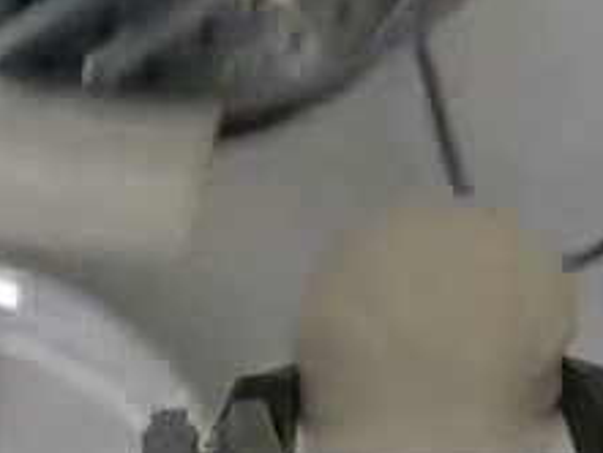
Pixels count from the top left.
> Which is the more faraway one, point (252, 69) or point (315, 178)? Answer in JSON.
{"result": "point (315, 178)"}
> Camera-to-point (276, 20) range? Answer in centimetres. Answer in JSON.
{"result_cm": 33.4}
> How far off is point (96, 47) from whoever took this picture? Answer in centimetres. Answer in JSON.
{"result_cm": 31.5}
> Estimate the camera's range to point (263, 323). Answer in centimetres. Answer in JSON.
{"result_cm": 47.2}
